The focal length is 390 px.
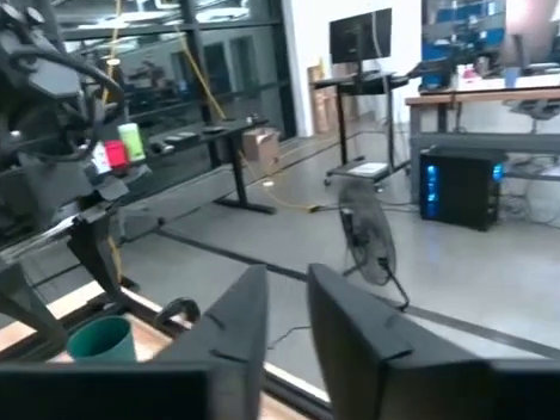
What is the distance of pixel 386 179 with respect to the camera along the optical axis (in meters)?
3.611

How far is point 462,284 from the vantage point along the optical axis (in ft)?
6.874

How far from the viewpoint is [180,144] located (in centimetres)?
258.3

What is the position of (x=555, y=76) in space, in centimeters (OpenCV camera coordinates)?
(174.1, -84.4, 254.5)

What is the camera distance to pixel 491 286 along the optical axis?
2.044 metres

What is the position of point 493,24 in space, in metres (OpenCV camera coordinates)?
(1.733, -1.513, 3.240)

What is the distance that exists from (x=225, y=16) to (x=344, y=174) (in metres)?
2.731

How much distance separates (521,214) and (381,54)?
1.566 m

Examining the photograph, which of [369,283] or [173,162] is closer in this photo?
[369,283]

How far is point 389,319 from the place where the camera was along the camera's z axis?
72 millimetres

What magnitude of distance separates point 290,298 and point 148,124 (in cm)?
296.8

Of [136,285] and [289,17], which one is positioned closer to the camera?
[136,285]

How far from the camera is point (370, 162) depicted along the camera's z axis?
148.41 inches

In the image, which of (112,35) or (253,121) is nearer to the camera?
(253,121)

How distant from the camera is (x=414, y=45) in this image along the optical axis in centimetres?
354.5

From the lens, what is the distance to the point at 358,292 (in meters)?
0.086

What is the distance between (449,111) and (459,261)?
58.15 inches

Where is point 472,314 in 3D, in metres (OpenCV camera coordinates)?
(0.899, 0.491, 1.867)

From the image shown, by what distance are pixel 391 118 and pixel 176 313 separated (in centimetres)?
313.3

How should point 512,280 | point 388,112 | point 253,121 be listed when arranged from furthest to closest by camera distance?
1. point 388,112
2. point 253,121
3. point 512,280

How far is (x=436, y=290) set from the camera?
2066mm

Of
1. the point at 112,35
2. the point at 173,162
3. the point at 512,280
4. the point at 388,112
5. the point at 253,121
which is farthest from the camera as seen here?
the point at 173,162

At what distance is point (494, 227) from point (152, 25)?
3.837m
